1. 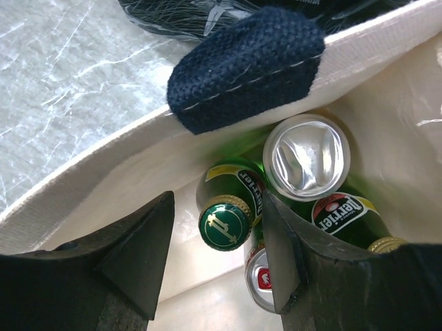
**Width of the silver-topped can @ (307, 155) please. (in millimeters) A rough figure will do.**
54mm

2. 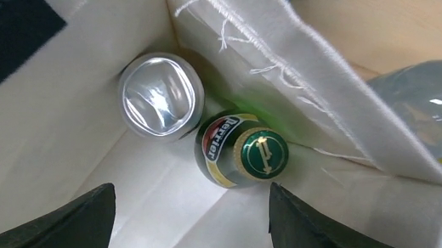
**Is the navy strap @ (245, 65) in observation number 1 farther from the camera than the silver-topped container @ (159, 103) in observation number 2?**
no

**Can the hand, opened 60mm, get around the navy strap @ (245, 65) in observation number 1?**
yes

